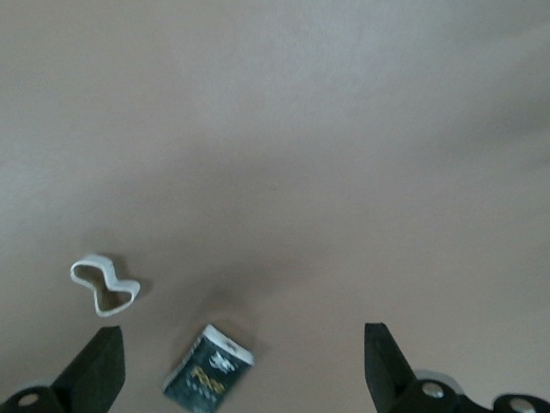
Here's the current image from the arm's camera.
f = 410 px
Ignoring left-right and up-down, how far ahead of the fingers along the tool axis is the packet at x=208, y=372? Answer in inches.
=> roughly 7.9 inches
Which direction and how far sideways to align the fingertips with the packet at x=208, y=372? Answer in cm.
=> left: 4.6 centimetres
